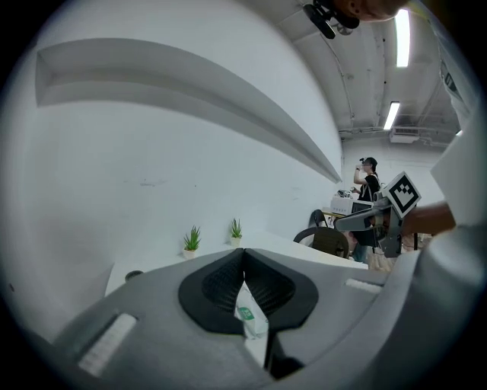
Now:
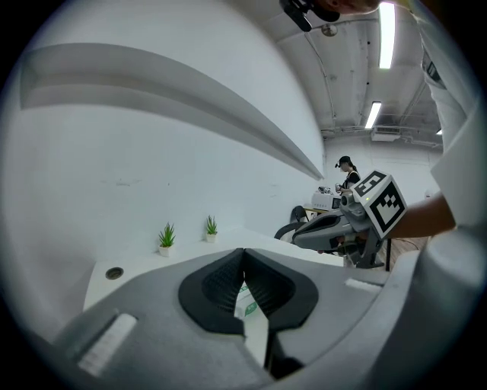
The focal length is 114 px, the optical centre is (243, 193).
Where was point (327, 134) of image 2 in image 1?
[345, 135]
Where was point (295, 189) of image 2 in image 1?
[314, 192]
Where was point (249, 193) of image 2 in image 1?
[272, 196]
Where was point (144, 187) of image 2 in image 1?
[170, 188]
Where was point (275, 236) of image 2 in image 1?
[294, 239]
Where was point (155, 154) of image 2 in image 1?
[181, 154]
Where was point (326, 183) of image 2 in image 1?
[344, 186]
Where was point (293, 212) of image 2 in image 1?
[312, 216]
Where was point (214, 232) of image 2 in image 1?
[239, 236]
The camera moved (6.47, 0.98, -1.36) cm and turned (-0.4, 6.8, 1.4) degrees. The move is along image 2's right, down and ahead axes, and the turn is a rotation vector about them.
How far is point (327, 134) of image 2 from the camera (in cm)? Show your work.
Match in image 1: (345, 135)
Lens distortion: too large to triangulate
Estimated depth: about 350.3 cm
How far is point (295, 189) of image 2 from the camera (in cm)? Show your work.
Match in image 1: (314, 192)
Lens distortion: too large to triangulate
Estimated depth: about 161.4 cm
